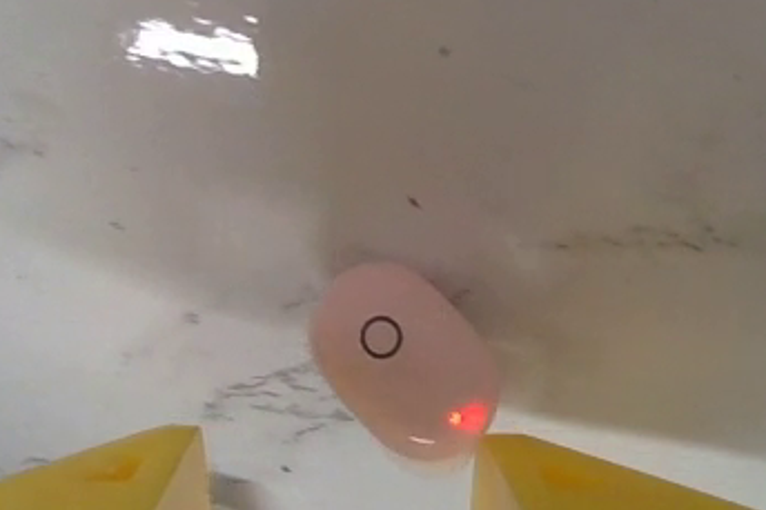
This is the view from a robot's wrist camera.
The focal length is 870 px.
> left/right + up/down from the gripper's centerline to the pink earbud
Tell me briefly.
0.6 centimeters right and 1.1 centimeters up should do it.
